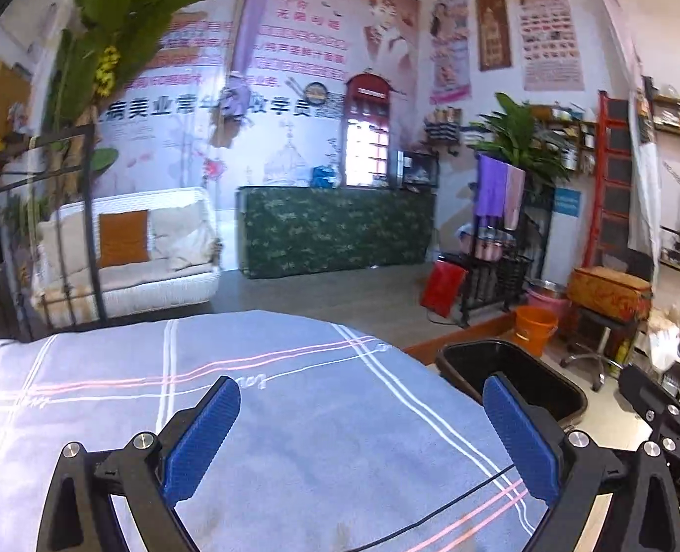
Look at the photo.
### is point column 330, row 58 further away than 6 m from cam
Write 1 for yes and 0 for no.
0

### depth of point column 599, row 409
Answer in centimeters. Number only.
97.8

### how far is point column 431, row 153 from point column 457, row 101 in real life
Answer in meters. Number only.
0.635

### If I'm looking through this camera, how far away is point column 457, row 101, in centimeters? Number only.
249.6

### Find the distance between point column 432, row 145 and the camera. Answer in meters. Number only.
2.878

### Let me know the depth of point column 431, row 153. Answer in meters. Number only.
2.865

